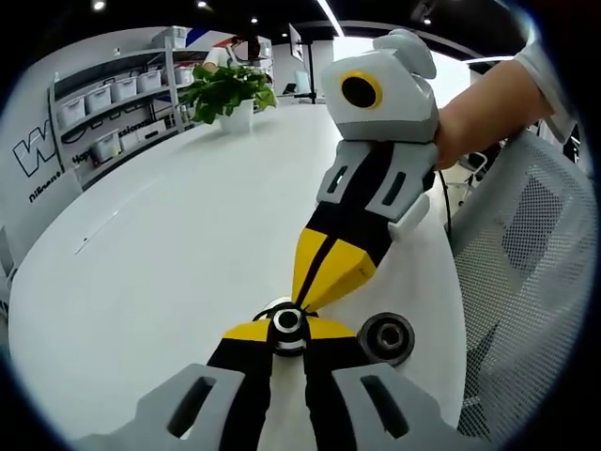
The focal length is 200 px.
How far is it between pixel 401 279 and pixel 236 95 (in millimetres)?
708

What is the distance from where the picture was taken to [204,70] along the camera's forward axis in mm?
496

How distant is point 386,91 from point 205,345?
0.215 m

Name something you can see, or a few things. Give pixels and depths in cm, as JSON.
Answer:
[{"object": "wheel", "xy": [288, 321], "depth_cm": 12.7}]

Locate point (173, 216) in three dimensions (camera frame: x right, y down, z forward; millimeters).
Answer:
(-192, -19, 265)

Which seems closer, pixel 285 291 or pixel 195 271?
pixel 285 291

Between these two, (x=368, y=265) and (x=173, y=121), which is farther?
(x=173, y=121)

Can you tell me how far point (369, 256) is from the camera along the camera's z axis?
99 millimetres

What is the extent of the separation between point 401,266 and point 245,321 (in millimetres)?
152

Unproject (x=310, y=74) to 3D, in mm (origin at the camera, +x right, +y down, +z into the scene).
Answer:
(133, -1541, 1551)

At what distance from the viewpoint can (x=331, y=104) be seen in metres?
0.119

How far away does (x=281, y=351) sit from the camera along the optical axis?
11.4 centimetres

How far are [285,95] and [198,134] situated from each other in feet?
4.019

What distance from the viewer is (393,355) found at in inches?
3.84

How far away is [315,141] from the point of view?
0.492 metres

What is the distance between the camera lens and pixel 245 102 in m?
0.615

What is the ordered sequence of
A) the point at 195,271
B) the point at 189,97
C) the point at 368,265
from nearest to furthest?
the point at 368,265 < the point at 195,271 < the point at 189,97

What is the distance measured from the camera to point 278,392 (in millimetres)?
99
